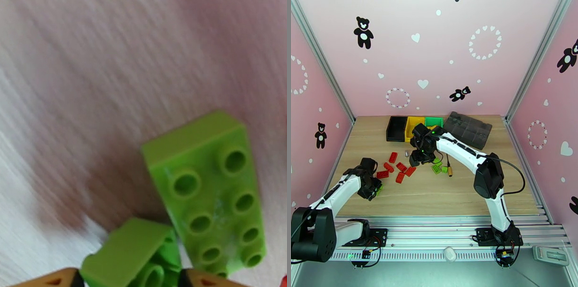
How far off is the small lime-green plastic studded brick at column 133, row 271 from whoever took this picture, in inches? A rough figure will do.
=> Around 3 inches.
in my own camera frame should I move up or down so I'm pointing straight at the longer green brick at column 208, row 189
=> Should be up.
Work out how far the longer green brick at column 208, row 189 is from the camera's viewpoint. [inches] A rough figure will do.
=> Somewhere near 3 inches.
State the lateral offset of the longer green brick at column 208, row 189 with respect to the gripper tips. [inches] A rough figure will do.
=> 1 inch to the right or so.
